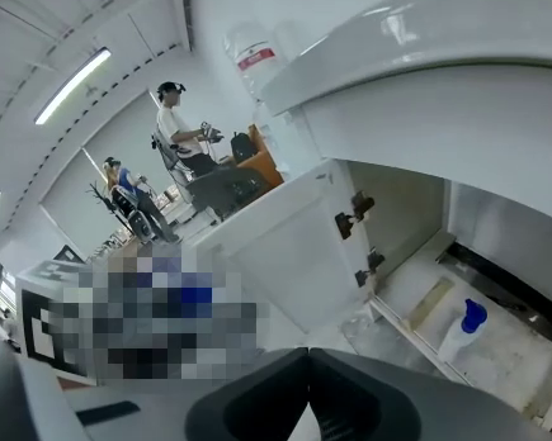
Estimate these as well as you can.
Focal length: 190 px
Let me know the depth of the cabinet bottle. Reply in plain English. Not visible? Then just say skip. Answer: 204 mm or so.
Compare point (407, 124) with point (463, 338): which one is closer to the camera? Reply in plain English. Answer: Going with point (407, 124).
